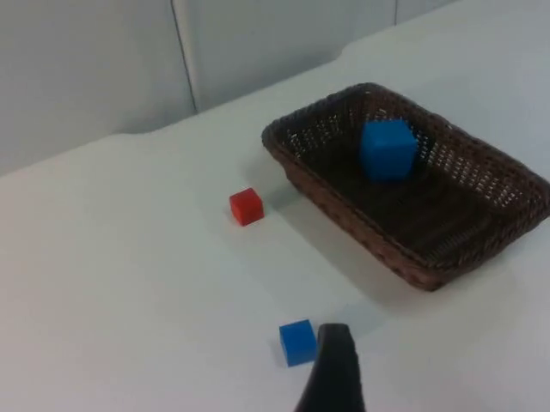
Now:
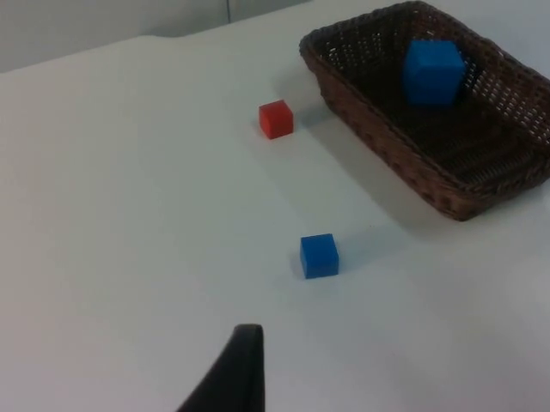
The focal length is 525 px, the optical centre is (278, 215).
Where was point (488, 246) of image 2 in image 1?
[459, 314]
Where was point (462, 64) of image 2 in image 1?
[414, 140]
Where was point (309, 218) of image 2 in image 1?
[286, 303]
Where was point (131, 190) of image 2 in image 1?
[110, 293]
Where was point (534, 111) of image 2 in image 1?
[487, 177]
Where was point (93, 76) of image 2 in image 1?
[67, 180]
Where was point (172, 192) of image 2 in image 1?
[151, 290]
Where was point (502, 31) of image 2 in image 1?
[450, 98]
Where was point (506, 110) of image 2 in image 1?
[461, 178]
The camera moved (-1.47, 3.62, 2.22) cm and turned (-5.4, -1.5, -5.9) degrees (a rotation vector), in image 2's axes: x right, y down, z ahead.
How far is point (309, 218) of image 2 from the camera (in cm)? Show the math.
Same point in image 1: (286, 303)
Lens distortion: small
Without the rotation = (286, 303) rotated by (5.4, 1.5, 5.9) degrees = (293, 254)
Disparity in y = 254 - 218 = 36 px
Pixels from centre = 254 - 215 = 39 px
Depth = (focal length * move down - pixels from centre * move ahead) / disparity = (525 * 3.62 - 39 * 2.22) / 36 = (1900.5 - 86.58) / 36 = 1813.92 / 36 = 50.4 cm
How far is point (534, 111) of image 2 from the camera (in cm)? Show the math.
Same point in image 1: (487, 177)
Lens distortion: small
Without the rotation = (487, 177) rotated by (5.4, 1.5, 5.9) degrees = (511, 149)
Disparity in y = 149 - 111 = 38 px
Pixels from centre = 149 - 215 = -66 px
Depth = (focal length * move down - pixels from centre * move ahead) / disparity = (525 * 3.62 - (-66) * 2.22) / 38 = (1900.5 - (-146.52)) / 38 = 2047.02 / 38 = 53.9 cm
